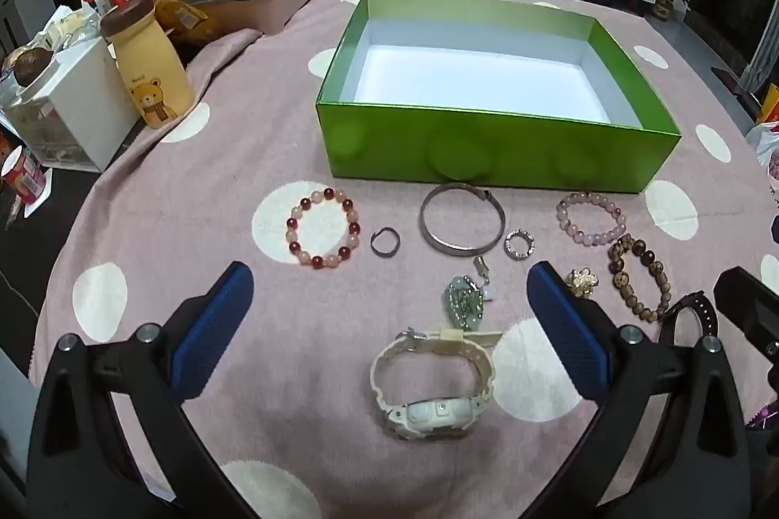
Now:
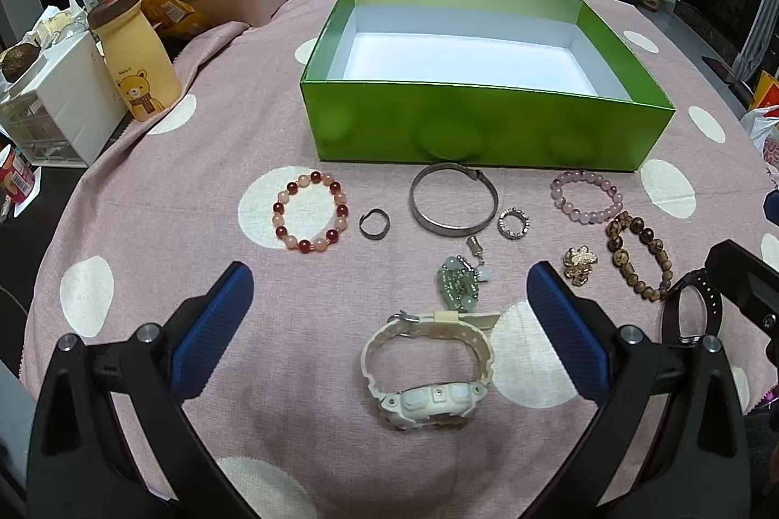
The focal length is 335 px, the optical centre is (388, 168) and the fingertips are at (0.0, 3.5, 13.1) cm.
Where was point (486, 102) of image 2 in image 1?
[495, 127]
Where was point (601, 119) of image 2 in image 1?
[609, 143]
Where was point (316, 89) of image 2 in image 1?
[330, 110]
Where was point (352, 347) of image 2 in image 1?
[360, 361]
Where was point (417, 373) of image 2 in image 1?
[422, 388]
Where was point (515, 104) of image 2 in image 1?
[524, 129]
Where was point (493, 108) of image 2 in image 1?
[502, 131]
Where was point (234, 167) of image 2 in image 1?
[247, 180]
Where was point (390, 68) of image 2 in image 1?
[402, 88]
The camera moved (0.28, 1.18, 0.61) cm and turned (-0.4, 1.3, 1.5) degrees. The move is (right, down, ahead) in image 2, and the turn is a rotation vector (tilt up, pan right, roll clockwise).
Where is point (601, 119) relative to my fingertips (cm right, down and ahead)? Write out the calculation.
Match in image 1: (609, 143)
Lens distortion: too large to triangulate
Estimated depth ~ 19.7 cm
Right of the camera ~ 14.9 cm
Down from the camera ~ -3.4 cm
From the fingertips = (right, down, depth) - fingertips = (14.9, -3.4, 19.7) - (0.0, 3.5, 13.1) = (14.9, -6.9, 6.6) cm
If I closed now, would that point be between the fingertips? no
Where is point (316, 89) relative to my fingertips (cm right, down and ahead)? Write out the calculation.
Match in image 1: (330, 110)
Lens distortion: too large to triangulate
Estimated depth ~ 19.8 cm
Right of the camera ~ -4.4 cm
Down from the camera ~ -4.9 cm
From the fingertips = (right, down, depth) - fingertips = (-4.4, -4.9, 19.8) - (0.0, 3.5, 13.1) = (-4.4, -8.4, 6.7) cm
If I closed now, would that point be between the fingertips? no
